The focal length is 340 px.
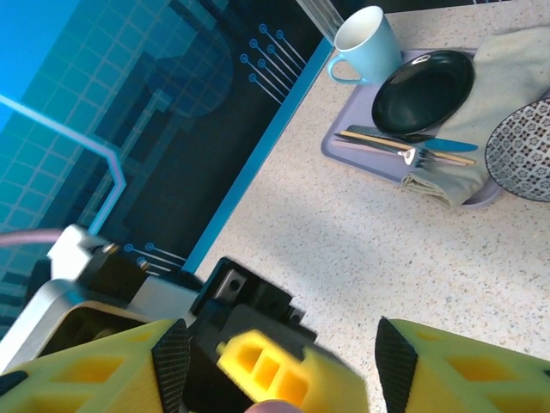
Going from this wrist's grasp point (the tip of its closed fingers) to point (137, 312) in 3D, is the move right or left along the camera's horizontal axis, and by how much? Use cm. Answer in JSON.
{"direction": "left", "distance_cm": 5.6}

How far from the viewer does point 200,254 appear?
2.501 feet

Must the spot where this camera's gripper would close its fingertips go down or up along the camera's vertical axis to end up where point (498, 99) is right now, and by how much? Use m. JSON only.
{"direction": "up", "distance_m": 0.171}

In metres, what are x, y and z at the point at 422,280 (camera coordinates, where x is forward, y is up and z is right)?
(0.410, -0.086, 0.179)

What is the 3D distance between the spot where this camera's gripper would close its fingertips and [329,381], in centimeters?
3.5

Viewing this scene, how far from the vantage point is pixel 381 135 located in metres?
0.53

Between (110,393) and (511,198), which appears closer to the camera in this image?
(110,393)

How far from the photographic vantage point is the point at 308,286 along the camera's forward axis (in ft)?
1.70

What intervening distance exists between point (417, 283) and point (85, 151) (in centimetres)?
58.5

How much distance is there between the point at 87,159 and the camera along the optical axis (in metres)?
0.61

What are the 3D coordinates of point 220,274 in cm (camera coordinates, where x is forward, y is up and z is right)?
(17.1, -3.2, -2.8)

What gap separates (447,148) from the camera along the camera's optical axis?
44.0 centimetres

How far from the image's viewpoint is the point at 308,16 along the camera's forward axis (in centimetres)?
75.0

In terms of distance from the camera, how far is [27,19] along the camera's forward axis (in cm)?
50.0

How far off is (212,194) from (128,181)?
0.608 feet

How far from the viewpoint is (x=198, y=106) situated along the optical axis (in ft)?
2.25

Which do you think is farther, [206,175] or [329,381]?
[206,175]

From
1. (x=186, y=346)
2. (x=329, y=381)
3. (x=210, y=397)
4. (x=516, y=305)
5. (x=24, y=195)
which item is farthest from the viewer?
(x=24, y=195)

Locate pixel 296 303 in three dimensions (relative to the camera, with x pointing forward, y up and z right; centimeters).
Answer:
(51.9, -14.4, 3.2)

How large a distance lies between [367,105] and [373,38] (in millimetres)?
113

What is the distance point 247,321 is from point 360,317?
0.34 m

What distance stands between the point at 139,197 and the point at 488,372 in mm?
697

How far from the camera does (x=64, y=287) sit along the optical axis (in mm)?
119

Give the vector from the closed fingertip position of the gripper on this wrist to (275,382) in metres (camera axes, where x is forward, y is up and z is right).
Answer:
(0.029, -0.028, -0.002)

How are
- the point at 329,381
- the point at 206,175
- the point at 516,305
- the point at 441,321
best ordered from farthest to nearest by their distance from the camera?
the point at 206,175, the point at 441,321, the point at 516,305, the point at 329,381

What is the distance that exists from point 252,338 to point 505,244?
0.35 m

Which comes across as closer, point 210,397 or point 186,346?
point 186,346
